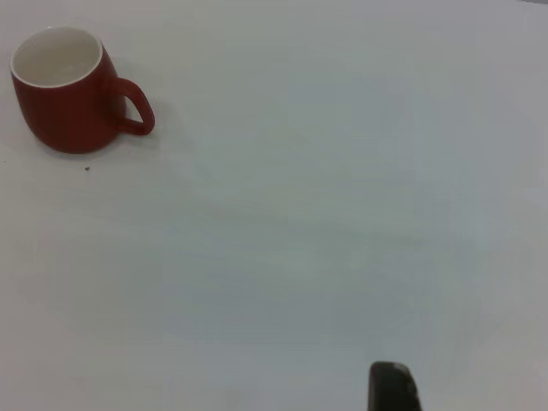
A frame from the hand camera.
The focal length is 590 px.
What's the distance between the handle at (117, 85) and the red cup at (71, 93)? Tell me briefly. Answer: Close to 0.04 metres.
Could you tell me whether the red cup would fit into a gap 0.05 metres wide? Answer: no
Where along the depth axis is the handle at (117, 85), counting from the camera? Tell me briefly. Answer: The handle at (117, 85) sits about 0.54 metres away.
